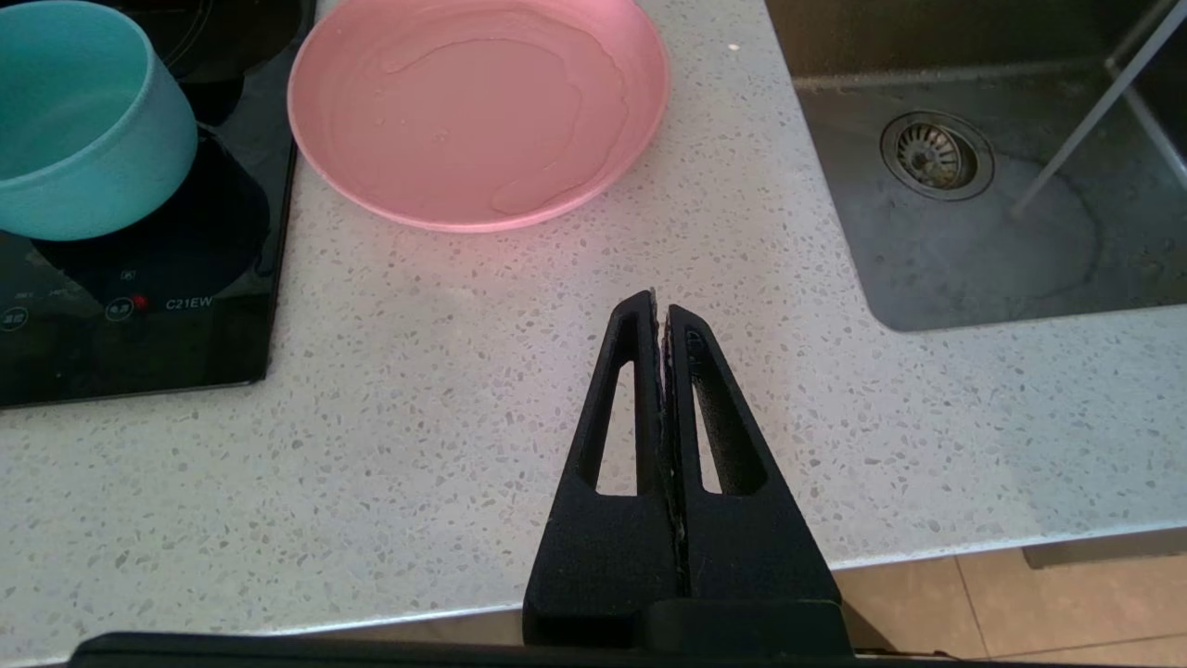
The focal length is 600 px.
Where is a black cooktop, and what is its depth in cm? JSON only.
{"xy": [139, 305], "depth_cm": 29.1}
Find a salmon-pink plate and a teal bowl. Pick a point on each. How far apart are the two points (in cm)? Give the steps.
Salmon-pink plate: pixel (478, 108), depth ≈ 35.2 cm
Teal bowl: pixel (82, 122), depth ≈ 32.6 cm
Difference in the image plane ≈ 21.3 cm
Depth difference = 35.2 - 32.6 = 2.6 cm
Total distance = sqrt(difference in the image plane^2 + depth difference^2) = sqrt(21.3^2 + 2.6^2) = 21.5 cm
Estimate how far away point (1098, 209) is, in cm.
60.3
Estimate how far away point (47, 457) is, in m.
0.263
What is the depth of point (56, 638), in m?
0.235
